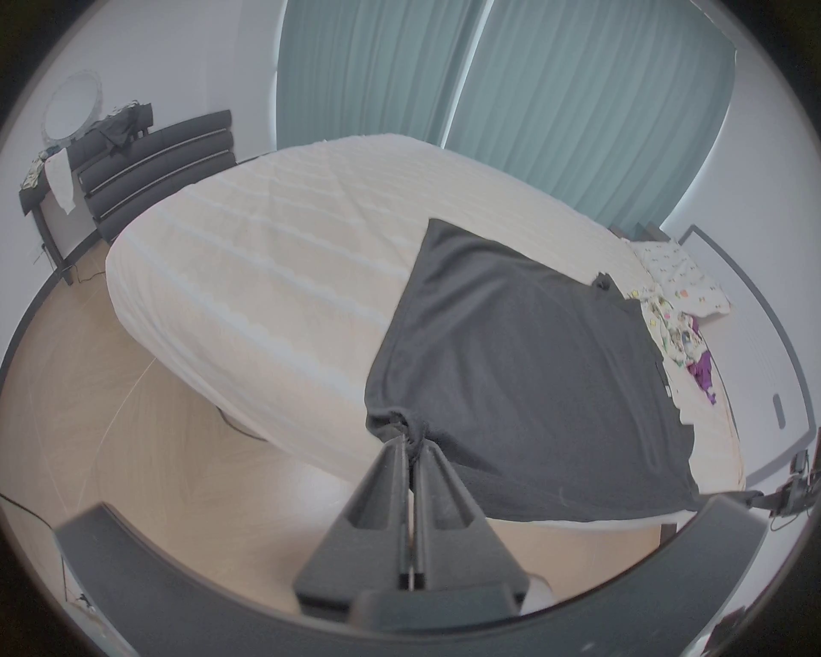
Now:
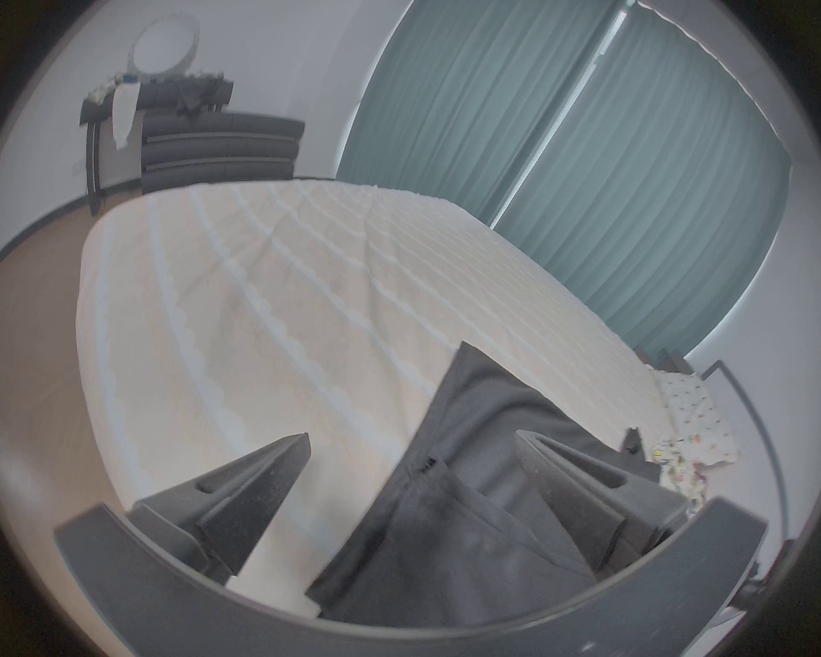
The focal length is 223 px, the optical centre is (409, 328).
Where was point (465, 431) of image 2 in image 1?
[444, 260]
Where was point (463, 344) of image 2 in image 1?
[430, 219]
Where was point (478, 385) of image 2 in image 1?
[448, 240]
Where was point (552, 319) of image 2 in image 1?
[508, 204]
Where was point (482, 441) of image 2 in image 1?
[458, 265]
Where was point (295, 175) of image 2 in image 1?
[239, 161]
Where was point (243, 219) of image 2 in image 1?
[242, 193]
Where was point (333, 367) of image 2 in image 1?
[351, 245]
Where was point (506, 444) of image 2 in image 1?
[475, 268]
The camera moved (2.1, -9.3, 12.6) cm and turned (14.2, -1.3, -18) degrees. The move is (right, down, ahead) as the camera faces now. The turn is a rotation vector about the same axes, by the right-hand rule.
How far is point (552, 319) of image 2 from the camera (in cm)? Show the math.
Match in image 1: (508, 204)
Lens distortion: too large to triangulate
Depth by eye ≈ 54.5 cm
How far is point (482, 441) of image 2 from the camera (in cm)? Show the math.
Match in image 1: (458, 265)
Lens distortion: too large to triangulate
Depth by eye ≈ 19.0 cm
